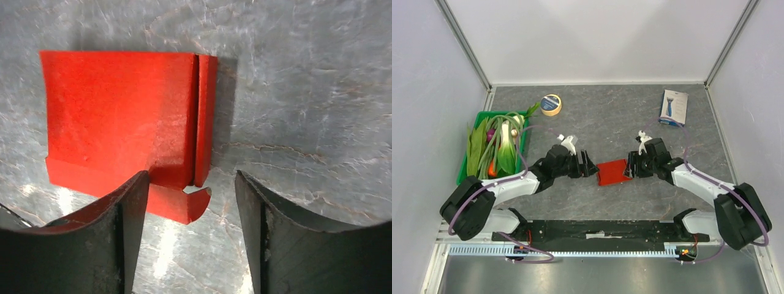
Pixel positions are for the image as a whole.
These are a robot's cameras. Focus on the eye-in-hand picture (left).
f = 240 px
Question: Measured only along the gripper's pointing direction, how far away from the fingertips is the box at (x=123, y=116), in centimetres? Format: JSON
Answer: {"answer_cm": 3.1}

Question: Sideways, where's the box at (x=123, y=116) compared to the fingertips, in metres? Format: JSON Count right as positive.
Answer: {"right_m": -0.043}

